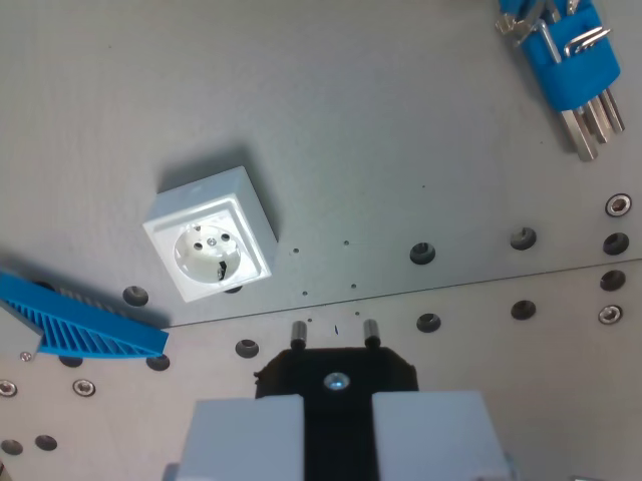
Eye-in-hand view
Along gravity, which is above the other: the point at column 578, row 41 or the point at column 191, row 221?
The point at column 191, row 221
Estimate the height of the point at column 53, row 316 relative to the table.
Roughly 32 millimeters
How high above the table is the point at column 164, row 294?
Roughly 0 millimeters
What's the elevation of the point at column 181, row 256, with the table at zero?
Roughly 45 millimeters
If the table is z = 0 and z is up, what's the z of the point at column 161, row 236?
Roughly 50 millimeters
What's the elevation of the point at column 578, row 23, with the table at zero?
Roughly 18 millimeters
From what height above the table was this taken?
Roughly 374 millimeters
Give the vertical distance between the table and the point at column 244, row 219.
Roughly 47 millimeters
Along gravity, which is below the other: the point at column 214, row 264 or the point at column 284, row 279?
The point at column 284, row 279
